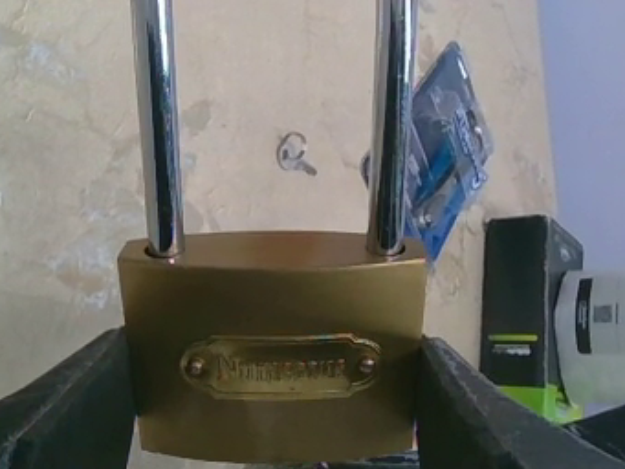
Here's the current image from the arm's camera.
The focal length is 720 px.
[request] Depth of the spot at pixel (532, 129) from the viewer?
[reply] Estimated at 28.6 in.
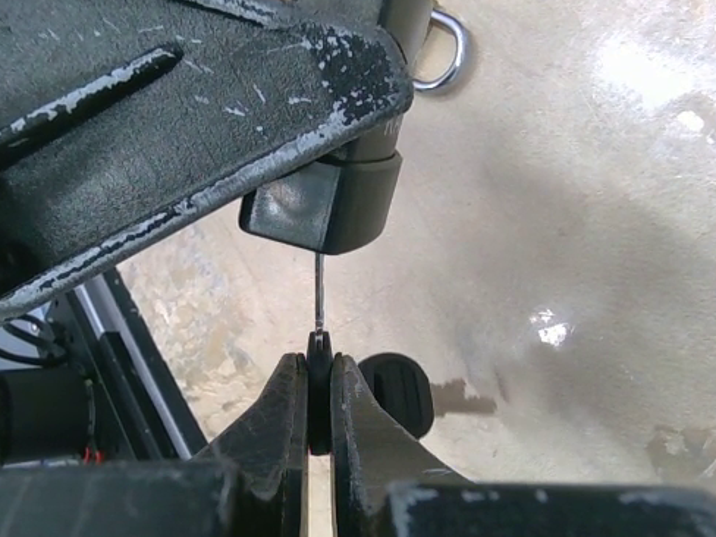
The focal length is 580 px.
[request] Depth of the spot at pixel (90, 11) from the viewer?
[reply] Estimated at 3.3 in.
